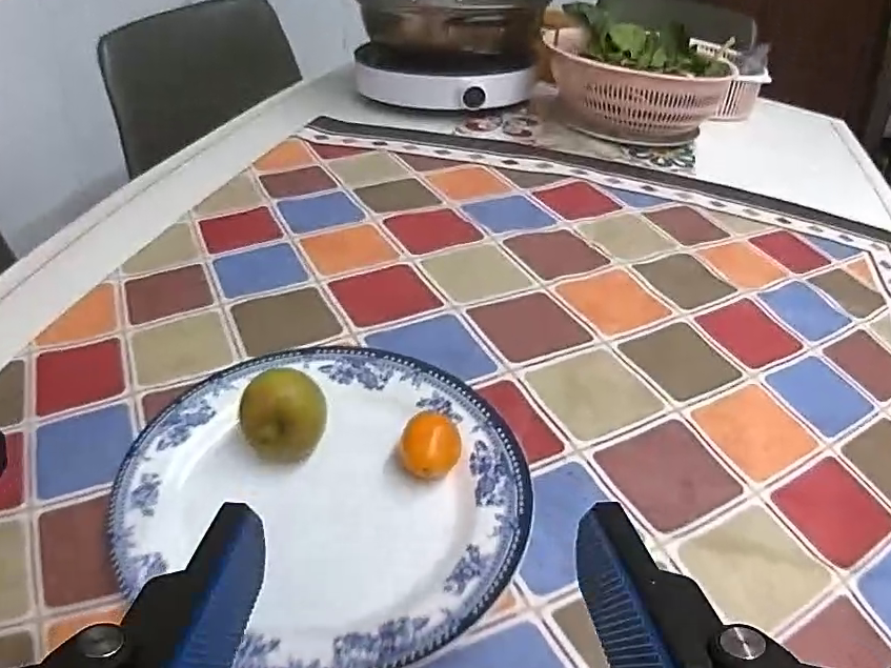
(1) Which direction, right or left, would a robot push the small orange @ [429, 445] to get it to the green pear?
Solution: Left
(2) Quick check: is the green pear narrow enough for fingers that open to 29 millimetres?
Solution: No
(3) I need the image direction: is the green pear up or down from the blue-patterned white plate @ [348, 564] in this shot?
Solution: Up
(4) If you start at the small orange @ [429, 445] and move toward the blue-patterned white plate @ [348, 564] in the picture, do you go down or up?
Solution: Down
